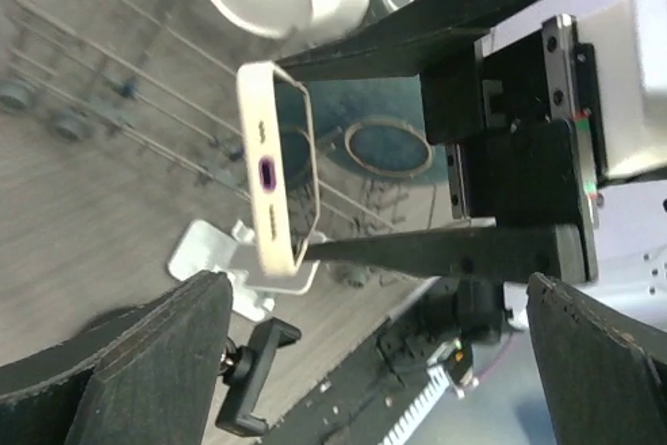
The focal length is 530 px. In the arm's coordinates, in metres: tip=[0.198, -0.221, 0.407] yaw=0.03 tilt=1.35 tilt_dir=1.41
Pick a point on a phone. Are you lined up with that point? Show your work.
Phone: pixel (284, 231)
Spot straight below the gripper: (65, 383)
Offset right in the picture ≈ -0.010 m (as if seen from straight overhead; perspective puts the point's pixel right of the landing spot)
Offset up in the picture ≈ 0.021 m
Picture right, in the arm's axes = (cos(yaw), sin(yaw)) = (cos(0.03), sin(0.03)) = (1.000, 0.030)
Picture up, in the arm's axes = (-sin(yaw), cos(yaw)) = (-0.030, 1.000)
Move = offset right × picture right + offset up × picture up = -0.010 × (1.000, 0.030) + 0.021 × (-0.030, 1.000) = (-0.011, 0.021) m
New position = tip + move = (0.198, -0.221) + (-0.011, 0.021) = (0.187, -0.200) m
Length of the move = √((-0.011)² + 0.021²) = 0.024 m
Lined up (within 0.02 m)? 0.024 ≥ 0.02, so no
